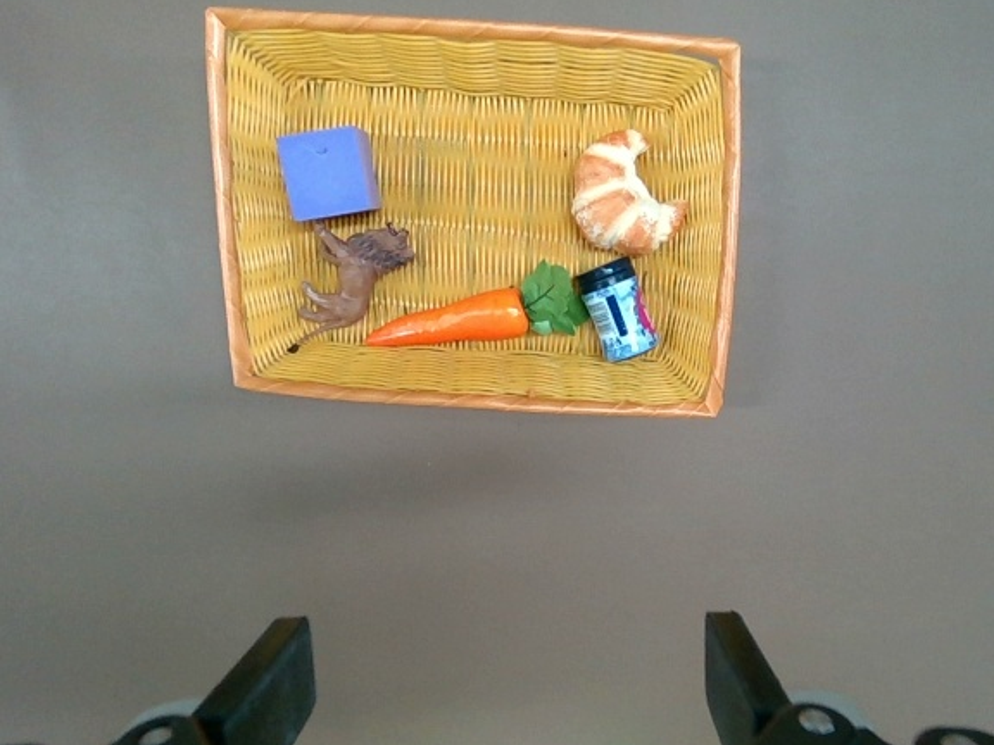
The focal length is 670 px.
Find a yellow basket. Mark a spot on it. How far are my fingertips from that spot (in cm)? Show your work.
Where the fingertips would meet: at (512, 623), depth ≈ 16.4 cm
Yellow basket: at (699, 188), depth ≈ 53.5 cm
Forward = object depth − fingertip depth = 53.5 − 16.4 = 37.1 cm
Right of the fingertips ≈ 12.6 cm
Down from the fingertips ≈ -21.4 cm
Distance = √(forward² + right² + down²) = √(37.1² + 12.6² + (-21.4)²) = 44.6 cm
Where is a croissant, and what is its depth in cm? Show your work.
Pixel: (625, 194)
Edge pixels: (587, 146), (653, 251)
Size in pixels = √((653 − 587)² + (251 − 146)²) = 124 px
Actual size ≈ 9.9 cm
Distance from the camera = focal length × actual size / size in pixels = 670 × 9.9 / 124 = 53.5 cm
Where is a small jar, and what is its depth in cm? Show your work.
Pixel: (616, 307)
Edge pixels: (601, 267), (636, 355)
Size in pixels = √((636 − 601)² + (355 − 267)²) = 95 px
Actual size ≈ 7.7 cm
Distance from the camera = focal length × actual size / size in pixels = 670 × 7.7 / 95 = 54.3 cm
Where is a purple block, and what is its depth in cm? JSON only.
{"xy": [328, 173], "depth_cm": 50.3}
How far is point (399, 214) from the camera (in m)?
0.57
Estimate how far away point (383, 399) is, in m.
0.53
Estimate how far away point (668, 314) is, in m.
0.58
